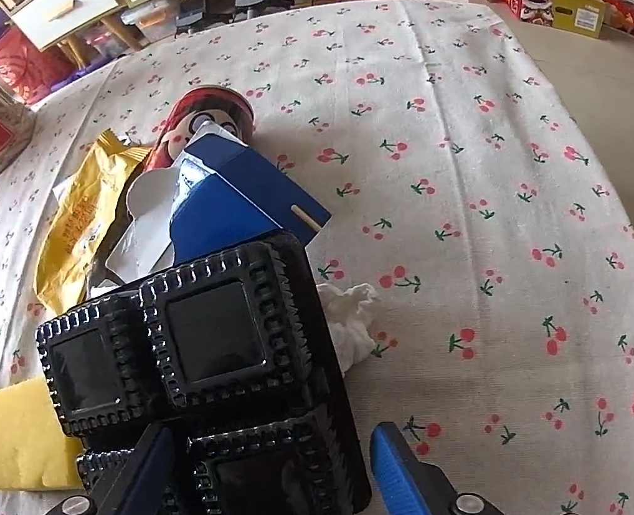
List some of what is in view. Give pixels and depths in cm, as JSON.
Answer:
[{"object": "white tissue", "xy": [349, 311], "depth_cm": 15.6}, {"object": "blue box", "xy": [240, 205], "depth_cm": 14.5}]

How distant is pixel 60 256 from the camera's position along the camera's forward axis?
0.208 m

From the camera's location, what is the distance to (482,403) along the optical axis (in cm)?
14.1

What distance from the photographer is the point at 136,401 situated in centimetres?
11.0

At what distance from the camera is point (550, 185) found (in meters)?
0.190

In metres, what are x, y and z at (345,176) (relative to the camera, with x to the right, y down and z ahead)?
(0.016, -0.045, 0.211)

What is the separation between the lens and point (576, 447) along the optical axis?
124 millimetres

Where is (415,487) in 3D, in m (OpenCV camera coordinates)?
(0.024, 0.052, 0.075)

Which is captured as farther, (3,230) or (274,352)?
(3,230)

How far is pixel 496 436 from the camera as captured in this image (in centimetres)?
13.3

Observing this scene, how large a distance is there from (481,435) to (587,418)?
55 millimetres

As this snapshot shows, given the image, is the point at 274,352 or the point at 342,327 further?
the point at 342,327

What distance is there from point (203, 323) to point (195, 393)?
22 millimetres

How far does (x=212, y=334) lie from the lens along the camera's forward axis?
0.112 m

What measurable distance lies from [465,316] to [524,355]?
0.107 feet

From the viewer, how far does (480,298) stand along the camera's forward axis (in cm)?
16.3

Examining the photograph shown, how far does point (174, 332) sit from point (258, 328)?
0.091 ft
